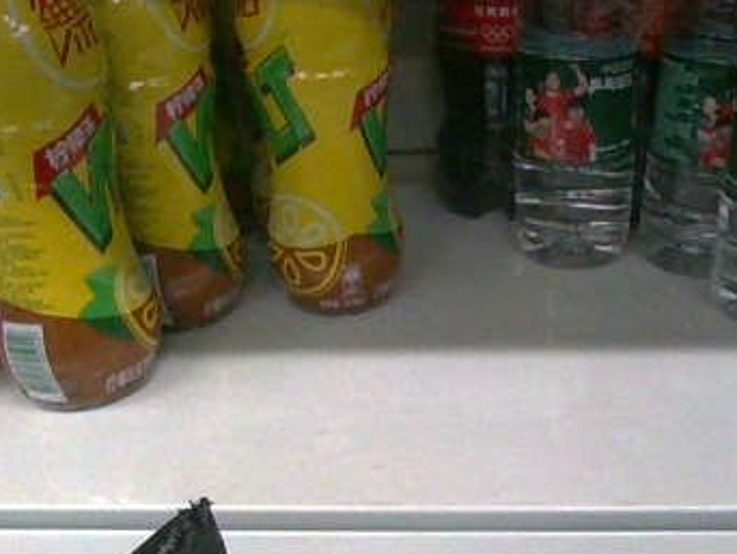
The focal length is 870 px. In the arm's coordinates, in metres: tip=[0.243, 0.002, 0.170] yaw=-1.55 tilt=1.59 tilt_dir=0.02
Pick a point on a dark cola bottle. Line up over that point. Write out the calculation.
Dark cola bottle: at (479, 26)
Going straight down, the gripper lands: below the picture
Offset right in the picture ~ -0.014 m
Offset up in the picture ~ 0.414 m
Picture right, in the arm's axes = (cos(yaw), sin(yaw)) = (cos(-1.55), sin(-1.55)) = (0.021, -1.000)
Picture up, in the arm's axes = (-sin(yaw), cos(yaw)) = (1.000, 0.021)
Move = offset right * picture right + offset up * picture up = -0.014 * (0.021, -1.000) + 0.414 * (1.000, 0.021) = (0.414, 0.023) m
Goal = tip + move = (0.243, 0.002) + (0.414, 0.023) = (0.657, 0.025) m
Length of the move = sqrt(0.414**2 + 0.023**2) = 0.415 m
Lined up before moving (within 0.02 m)? 0.415 >= 0.02, so no
